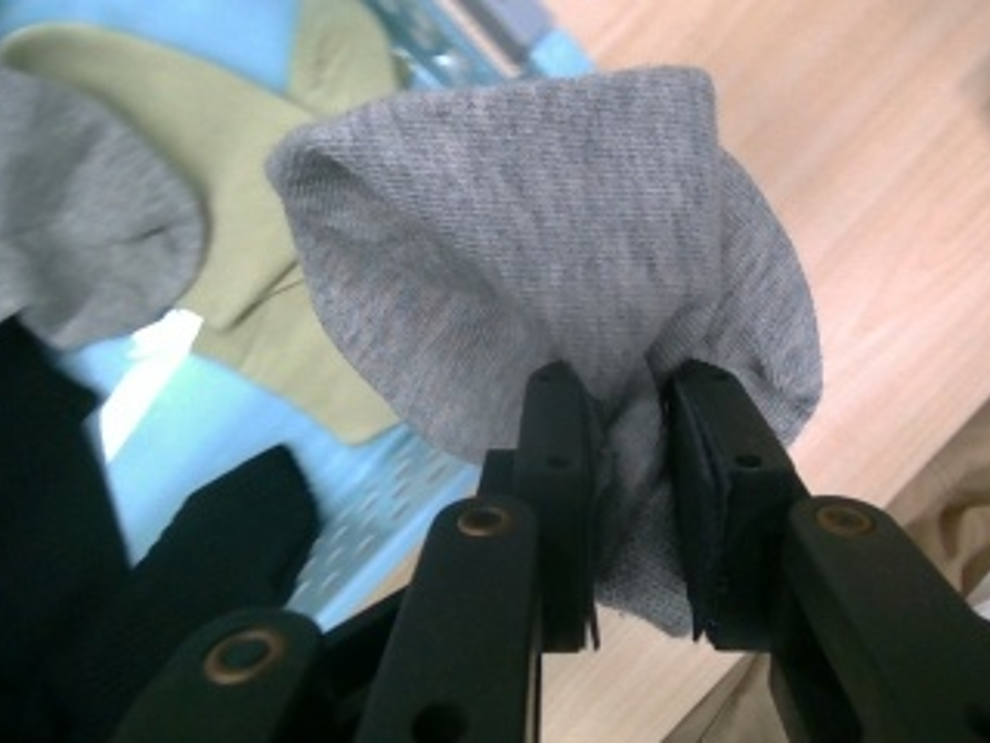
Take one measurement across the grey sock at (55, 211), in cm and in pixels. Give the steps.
True size ≈ 8.2 cm
Edge pixels: (55, 88), (55, 345)
Apparent size = 345 - 88 = 257 px
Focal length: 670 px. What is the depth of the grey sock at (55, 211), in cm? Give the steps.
Depth = focal length · true size / apparent size = 670 · 8.2 / 257 = 21.4 cm
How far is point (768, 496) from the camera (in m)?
0.077
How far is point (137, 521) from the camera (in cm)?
24.3
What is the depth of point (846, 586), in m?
0.061
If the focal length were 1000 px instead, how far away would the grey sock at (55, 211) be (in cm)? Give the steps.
Depth = focal length · true size / apparent size = 1000 · 8.2 / 257 = 31.9 cm
